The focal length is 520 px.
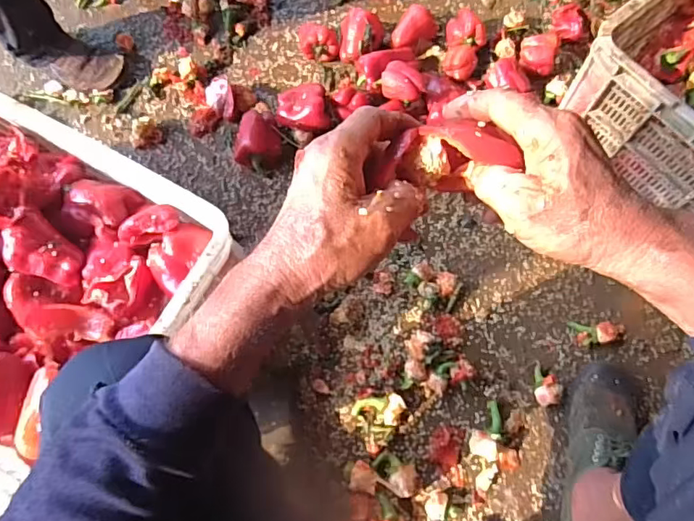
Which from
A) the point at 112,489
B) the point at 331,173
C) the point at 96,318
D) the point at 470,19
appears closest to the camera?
the point at 112,489

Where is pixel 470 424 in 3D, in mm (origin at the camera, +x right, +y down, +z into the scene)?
(179, 235, 745)

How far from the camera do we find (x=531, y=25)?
0.936 meters

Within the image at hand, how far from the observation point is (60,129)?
2.094ft

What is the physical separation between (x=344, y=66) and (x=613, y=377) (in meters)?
0.671

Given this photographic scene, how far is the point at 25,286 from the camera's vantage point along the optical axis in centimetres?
59.6

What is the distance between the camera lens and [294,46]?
954 mm

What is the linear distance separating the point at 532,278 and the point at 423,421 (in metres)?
0.281

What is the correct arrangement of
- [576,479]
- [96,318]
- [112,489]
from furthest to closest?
[576,479]
[96,318]
[112,489]

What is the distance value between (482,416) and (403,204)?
53.0 centimetres

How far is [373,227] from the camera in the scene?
297 mm

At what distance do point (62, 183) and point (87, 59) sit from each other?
0.388 m

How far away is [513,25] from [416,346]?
1.985 ft

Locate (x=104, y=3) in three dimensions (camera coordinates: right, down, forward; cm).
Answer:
(-45.2, -47.9, 98.0)

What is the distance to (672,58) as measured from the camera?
0.697m

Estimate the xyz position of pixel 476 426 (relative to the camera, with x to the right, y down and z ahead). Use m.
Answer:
(0.187, 0.238, 0.744)

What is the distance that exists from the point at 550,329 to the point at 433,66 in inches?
20.01

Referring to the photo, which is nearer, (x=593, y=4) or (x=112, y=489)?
(x=112, y=489)

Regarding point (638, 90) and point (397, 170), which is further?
point (638, 90)

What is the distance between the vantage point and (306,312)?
80.4 cm

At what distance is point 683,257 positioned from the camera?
0.897ft

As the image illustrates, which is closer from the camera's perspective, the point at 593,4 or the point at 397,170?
the point at 397,170

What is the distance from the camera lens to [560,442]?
73.2cm
